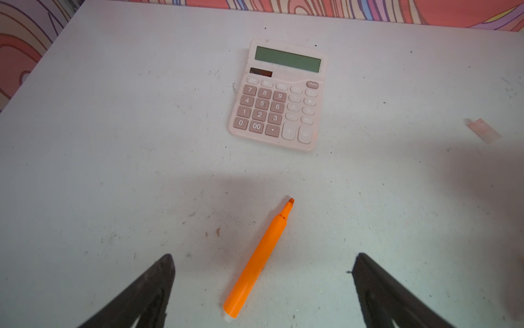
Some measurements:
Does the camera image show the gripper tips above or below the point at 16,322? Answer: In the camera image, the gripper tips are above the point at 16,322.
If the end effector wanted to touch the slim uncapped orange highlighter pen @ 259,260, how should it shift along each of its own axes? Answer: Shift 0.3 cm to the left, 7.5 cm down and 6.0 cm forward.
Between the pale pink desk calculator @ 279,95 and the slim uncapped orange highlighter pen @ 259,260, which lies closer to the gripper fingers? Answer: Go with the slim uncapped orange highlighter pen.
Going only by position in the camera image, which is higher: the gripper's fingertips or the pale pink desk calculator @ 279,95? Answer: The pale pink desk calculator @ 279,95 is higher in the camera image.
